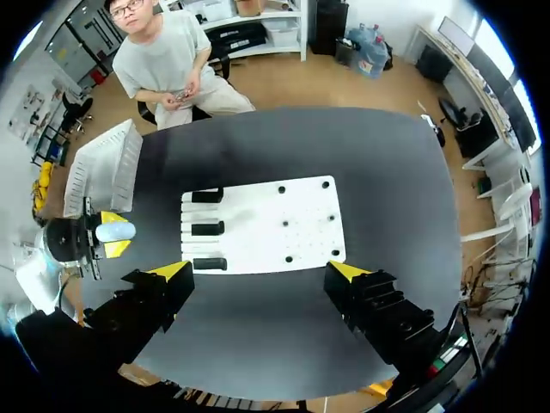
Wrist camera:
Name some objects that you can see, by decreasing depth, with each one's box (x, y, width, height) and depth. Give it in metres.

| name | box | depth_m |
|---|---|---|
| black office chair | [138, 47, 92, 78] | 0.805 |
| white perforated board | [181, 176, 164, 98] | 0.307 |

